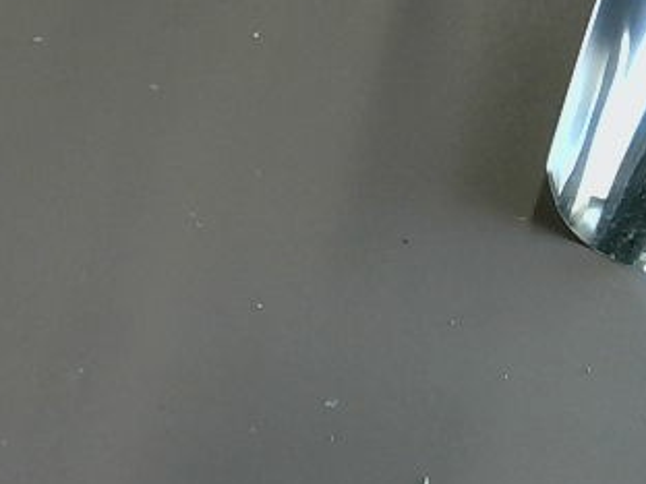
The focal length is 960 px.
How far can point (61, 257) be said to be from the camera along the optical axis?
0.36 m

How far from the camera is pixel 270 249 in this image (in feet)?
1.15

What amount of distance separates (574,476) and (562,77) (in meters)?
0.14

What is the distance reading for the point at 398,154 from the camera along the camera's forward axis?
1.142 ft

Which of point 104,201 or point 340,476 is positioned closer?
point 340,476

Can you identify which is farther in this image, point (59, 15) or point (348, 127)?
point (59, 15)

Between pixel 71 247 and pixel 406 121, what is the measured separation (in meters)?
0.13

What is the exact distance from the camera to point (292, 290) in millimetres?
348

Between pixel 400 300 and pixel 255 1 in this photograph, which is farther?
pixel 255 1

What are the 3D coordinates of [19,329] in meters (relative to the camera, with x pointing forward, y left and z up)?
(0.362, 0.108, -0.031)

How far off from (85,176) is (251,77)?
0.233 feet

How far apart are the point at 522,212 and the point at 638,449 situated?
0.09 meters

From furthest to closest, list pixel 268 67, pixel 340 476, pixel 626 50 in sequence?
pixel 268 67, pixel 340 476, pixel 626 50

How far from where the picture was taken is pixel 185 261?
35.6 centimetres

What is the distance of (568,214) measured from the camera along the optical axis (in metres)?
0.32

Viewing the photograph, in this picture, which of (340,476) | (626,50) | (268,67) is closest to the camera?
(626,50)

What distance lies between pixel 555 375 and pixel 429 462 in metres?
0.05

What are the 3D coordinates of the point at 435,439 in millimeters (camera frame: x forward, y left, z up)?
(334, -39, -68)

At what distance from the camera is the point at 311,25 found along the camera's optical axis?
1.179 ft

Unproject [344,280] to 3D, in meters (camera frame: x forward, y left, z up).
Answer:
(0.346, -0.008, -0.014)

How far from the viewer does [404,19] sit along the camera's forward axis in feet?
1.16

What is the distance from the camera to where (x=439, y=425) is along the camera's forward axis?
0.33m

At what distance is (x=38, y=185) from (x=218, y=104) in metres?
0.07
